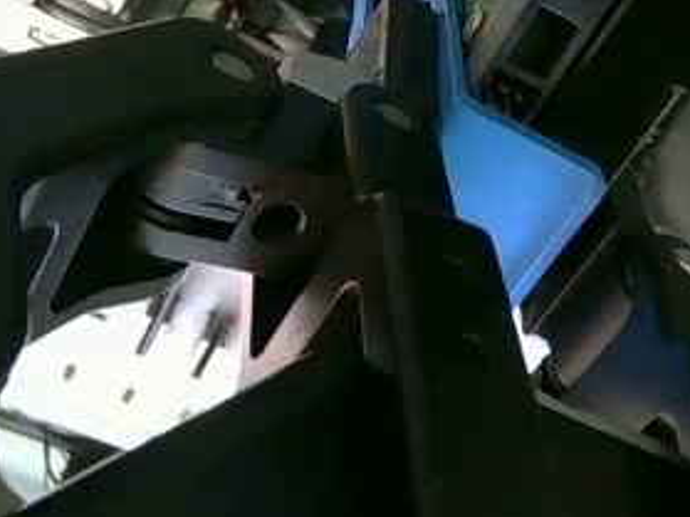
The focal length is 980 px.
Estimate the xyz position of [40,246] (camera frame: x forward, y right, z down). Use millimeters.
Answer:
(93, -28, -1)

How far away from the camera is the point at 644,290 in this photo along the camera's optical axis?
0.389 ft

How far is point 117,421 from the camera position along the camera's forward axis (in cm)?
67.4

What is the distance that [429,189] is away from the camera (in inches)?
4.09

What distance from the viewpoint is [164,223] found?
4.11 inches

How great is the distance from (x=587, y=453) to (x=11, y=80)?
0.062 metres

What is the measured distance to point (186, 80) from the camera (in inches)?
3.99

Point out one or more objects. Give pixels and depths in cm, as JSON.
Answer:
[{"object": "blue rail", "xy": [498, 179], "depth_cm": 12.8}]

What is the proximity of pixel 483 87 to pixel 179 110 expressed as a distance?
5.3 centimetres

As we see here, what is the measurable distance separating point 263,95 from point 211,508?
50 mm

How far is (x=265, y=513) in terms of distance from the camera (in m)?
0.070

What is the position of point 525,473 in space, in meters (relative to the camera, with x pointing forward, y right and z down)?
(0.074, 0.014, 0.016)

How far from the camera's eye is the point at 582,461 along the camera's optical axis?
0.086m

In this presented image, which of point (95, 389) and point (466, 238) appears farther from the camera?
point (95, 389)

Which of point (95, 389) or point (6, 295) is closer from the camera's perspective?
point (6, 295)

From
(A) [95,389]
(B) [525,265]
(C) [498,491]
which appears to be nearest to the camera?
(C) [498,491]

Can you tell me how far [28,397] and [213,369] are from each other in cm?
14.6

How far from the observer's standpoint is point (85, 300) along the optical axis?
0.102 metres
